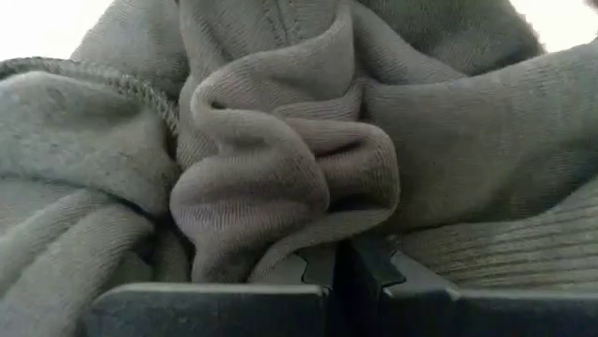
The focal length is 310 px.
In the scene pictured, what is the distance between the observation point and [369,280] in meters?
0.06

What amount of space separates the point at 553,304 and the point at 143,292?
4.7 centimetres

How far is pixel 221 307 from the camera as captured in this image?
0.04m

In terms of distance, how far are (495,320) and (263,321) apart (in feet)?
0.09

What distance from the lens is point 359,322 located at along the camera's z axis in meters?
0.07

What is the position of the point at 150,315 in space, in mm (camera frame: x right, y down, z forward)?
(-17, 17, 35)

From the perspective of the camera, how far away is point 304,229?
0.08 meters

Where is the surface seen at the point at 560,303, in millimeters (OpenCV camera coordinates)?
(30, 15, 34)

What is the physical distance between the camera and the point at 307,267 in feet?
0.21

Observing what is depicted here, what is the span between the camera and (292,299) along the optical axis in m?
0.03

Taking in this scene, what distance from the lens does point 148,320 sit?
0.116ft

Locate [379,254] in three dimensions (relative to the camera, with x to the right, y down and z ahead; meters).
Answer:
(0.019, 0.020, 0.070)

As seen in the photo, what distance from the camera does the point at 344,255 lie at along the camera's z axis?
0.08m

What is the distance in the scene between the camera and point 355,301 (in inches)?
2.87

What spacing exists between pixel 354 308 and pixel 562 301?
0.05 m

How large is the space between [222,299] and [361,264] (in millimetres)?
42

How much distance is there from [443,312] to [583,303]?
15 mm
